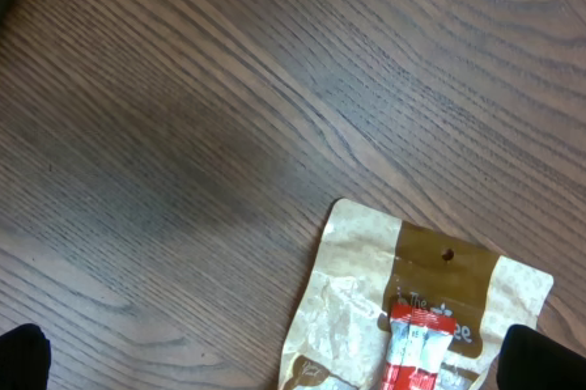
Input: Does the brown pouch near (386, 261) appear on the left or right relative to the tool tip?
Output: right
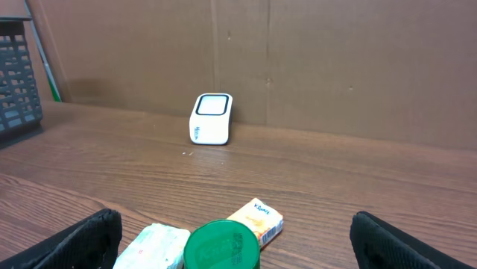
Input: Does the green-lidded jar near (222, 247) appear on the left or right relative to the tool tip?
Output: left
